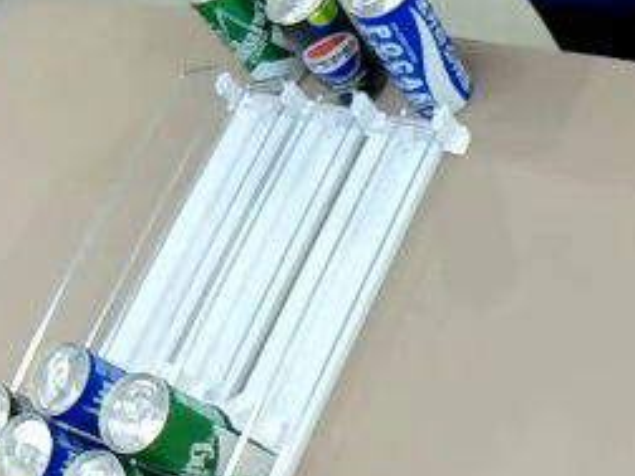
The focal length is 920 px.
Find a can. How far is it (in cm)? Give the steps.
Pixel: (391, 8)
Endpoints: (381, 57), (438, 24)
Apparent size = √((438 − 381)² + (57 − 24)²) = 66 px
True size ≈ 4.8 cm
Depth = focal length × true size ÷ apparent size = 920 × 4.8 ÷ 66 = 66.9 cm
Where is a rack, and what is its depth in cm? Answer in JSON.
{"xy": [250, 273], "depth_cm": 71.6}
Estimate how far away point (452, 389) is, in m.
0.62
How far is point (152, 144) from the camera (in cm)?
83.7
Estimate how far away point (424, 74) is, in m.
0.67
